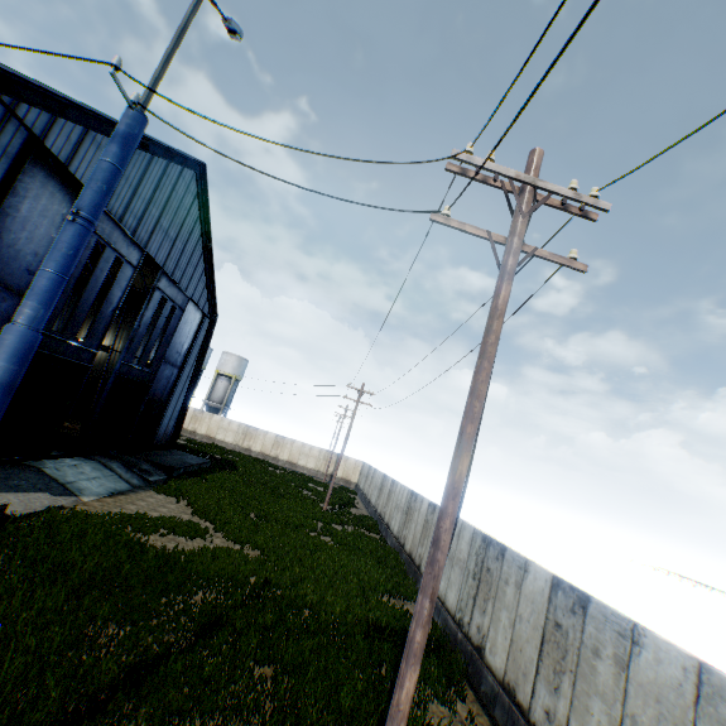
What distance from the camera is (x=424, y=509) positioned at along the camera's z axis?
66.8ft

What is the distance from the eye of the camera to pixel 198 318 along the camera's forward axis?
30.0m

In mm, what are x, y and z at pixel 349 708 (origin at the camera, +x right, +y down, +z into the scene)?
(-270, 6901, 8207)

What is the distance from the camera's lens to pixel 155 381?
2651 cm

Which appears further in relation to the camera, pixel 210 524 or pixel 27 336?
pixel 210 524

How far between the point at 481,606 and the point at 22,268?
18935mm

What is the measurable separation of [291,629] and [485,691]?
519 cm

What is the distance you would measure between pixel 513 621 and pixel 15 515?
14331 millimetres

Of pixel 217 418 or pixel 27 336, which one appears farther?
pixel 217 418

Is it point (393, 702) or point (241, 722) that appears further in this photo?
point (241, 722)

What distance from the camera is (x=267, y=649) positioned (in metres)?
9.45

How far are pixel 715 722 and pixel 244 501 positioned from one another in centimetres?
2272

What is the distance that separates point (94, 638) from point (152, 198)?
18.5m

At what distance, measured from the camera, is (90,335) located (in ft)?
59.7

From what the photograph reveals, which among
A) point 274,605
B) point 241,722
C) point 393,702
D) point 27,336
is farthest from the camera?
point 274,605

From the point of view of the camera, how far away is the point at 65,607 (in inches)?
336

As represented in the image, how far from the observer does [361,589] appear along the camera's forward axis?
1516cm

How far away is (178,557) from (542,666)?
1055 cm

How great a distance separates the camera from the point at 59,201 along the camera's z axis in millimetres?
14951

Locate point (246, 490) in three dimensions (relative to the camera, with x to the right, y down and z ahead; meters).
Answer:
(-7.84, 8.63, 27.57)

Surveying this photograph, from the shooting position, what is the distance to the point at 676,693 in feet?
19.3

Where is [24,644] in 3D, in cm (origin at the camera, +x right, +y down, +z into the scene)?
(-582, 484, 709)

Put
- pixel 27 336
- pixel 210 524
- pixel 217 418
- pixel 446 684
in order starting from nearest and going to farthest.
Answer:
pixel 27 336 < pixel 446 684 < pixel 210 524 < pixel 217 418
